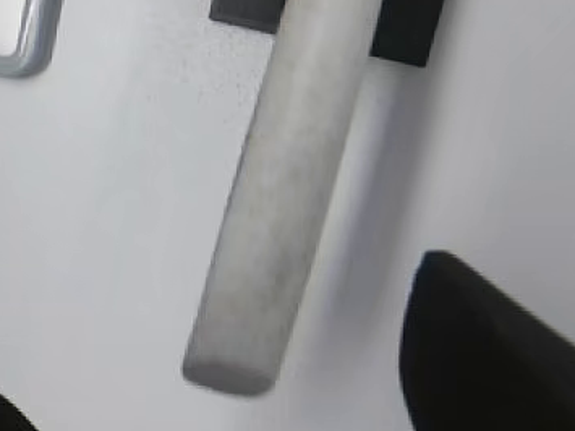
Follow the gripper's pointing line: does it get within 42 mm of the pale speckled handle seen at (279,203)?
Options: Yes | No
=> Yes
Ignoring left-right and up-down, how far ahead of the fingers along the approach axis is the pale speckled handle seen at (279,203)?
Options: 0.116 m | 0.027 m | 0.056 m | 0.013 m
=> 0.027 m
